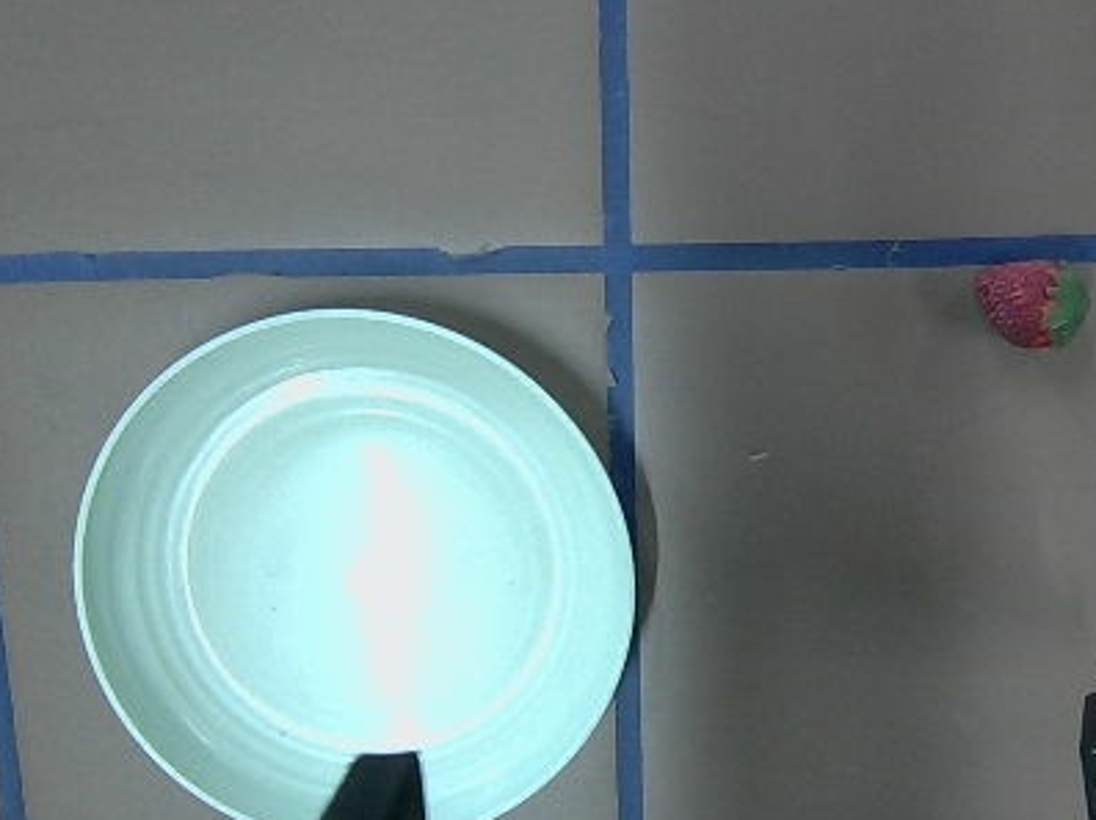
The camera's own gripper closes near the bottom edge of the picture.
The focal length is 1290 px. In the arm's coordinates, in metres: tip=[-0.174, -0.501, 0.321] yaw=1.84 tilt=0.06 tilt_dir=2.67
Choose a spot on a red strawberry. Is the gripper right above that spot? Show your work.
Red strawberry: at (1036, 302)
Going straight down, the gripper lands at: (733, 435)
Error right in the image ≈ 0.103 m
Error up in the image ≈ 0.048 m
Image right, in the arm's axes = (cos(yaw), sin(yaw)) = (cos(1.84), sin(1.84)) = (-0.266, 0.964)
Image up, in the arm's axes = (-sin(yaw), cos(yaw)) = (-0.964, -0.266)
Move = error right · image right + error up · image up = 0.103 · (-0.266, 0.964) + 0.048 · (-0.964, -0.266) = (-0.074, 0.087) m
Target = tip + move = (-0.174, -0.501) + (-0.074, 0.087) = (-0.248, -0.414) m
Distance to move = √((-0.074)² + 0.087²) = 0.114 m
Lined up (within 0.02 m)? 0.114 ≥ 0.02, so no
